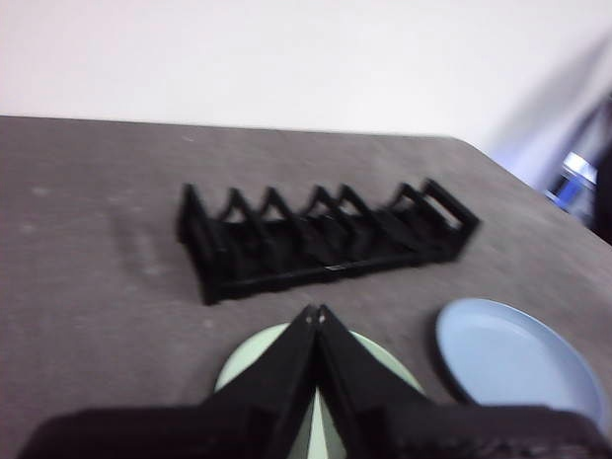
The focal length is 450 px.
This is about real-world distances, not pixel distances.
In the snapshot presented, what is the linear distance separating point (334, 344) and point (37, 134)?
67.3 cm

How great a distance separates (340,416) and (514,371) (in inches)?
20.23

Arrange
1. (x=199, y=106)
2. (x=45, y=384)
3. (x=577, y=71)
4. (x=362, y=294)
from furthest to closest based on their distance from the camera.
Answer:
(x=577, y=71), (x=199, y=106), (x=362, y=294), (x=45, y=384)

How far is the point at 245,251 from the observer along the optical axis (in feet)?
1.73

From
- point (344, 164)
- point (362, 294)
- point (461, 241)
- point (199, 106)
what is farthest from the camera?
point (344, 164)

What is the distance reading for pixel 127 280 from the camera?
47.2cm

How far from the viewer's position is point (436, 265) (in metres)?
0.66

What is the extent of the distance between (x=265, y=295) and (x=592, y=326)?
1.605 feet

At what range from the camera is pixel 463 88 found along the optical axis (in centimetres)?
106.9

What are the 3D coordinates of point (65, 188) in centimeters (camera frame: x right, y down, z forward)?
(-29.6, -5.1, 56.3)

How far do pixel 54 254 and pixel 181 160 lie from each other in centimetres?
26.4

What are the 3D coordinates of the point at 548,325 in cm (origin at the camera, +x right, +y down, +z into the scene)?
(33.7, 13.4, 62.0)

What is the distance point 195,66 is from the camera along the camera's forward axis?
740 millimetres

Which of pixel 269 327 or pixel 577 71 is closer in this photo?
pixel 269 327

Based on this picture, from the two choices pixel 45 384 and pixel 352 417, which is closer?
pixel 352 417

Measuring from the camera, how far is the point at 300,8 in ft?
2.47

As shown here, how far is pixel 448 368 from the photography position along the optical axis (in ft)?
1.57

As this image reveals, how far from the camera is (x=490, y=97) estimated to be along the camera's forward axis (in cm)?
113.7

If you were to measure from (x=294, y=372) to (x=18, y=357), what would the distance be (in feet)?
1.23

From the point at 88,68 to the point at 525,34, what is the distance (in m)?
0.94

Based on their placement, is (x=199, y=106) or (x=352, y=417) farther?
(x=199, y=106)

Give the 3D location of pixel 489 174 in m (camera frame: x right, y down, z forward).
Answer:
(0.417, -0.126, 1.015)

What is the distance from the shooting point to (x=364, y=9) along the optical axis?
80.8cm
